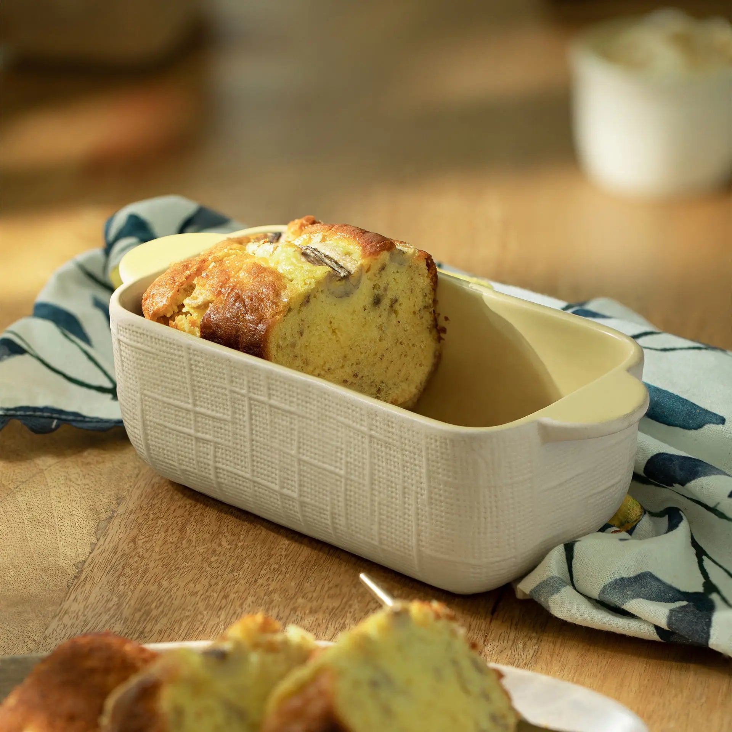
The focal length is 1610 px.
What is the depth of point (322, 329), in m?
0.750
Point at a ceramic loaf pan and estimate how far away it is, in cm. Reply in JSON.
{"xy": [384, 460], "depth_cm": 68.3}
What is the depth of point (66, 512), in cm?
78.5
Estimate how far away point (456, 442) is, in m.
0.660
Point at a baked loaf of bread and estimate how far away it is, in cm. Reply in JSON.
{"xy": [313, 304], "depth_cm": 74.4}
